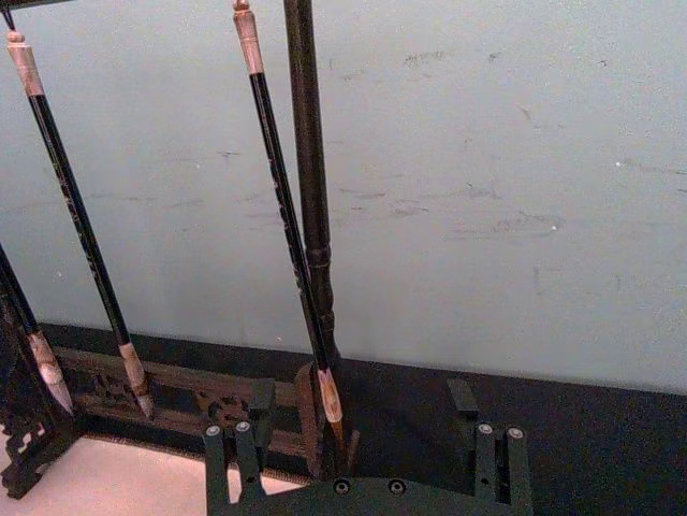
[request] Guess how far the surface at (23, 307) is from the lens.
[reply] 29.1cm.
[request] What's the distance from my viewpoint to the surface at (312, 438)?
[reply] 26.4cm.
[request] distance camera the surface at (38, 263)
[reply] 52.6cm.
